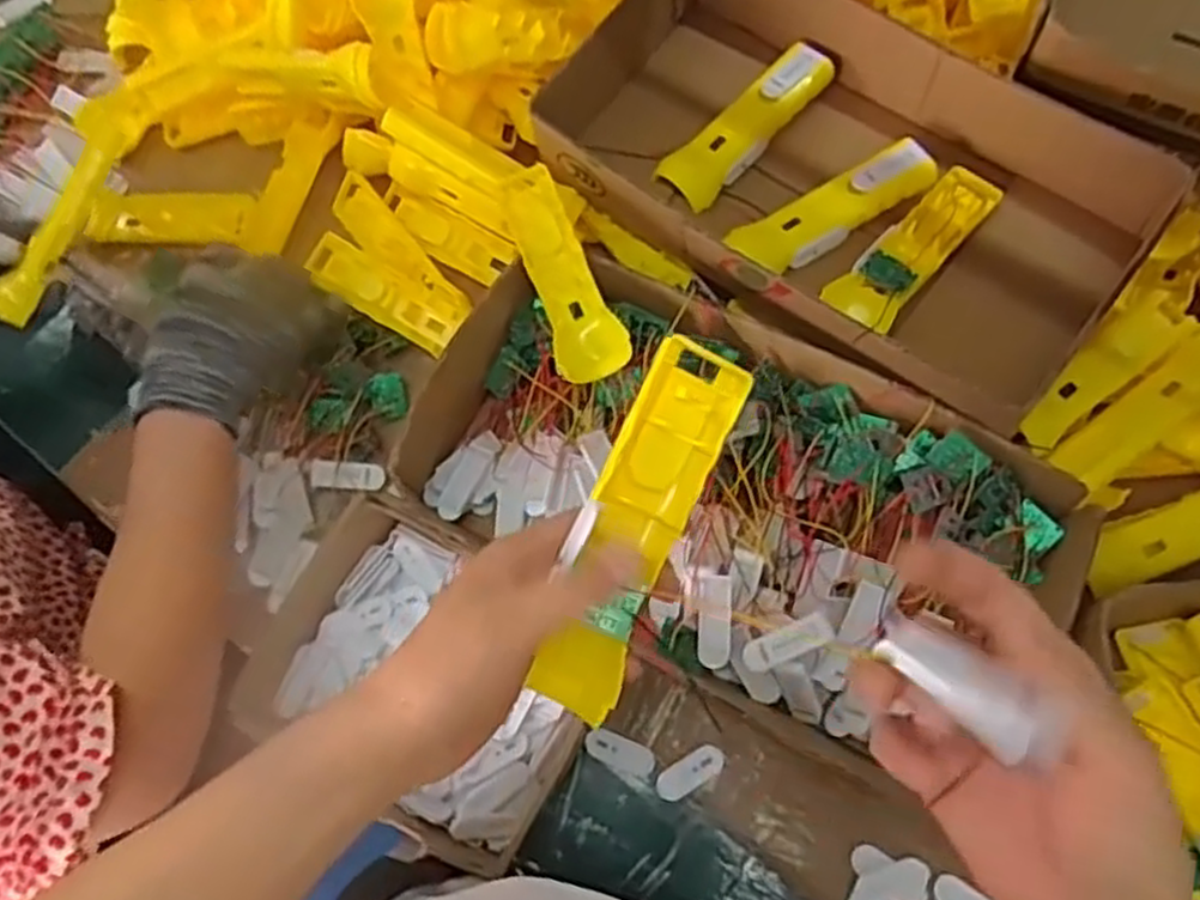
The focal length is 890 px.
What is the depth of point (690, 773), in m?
0.614
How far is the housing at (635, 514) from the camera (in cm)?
37.0
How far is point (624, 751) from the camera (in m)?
0.621
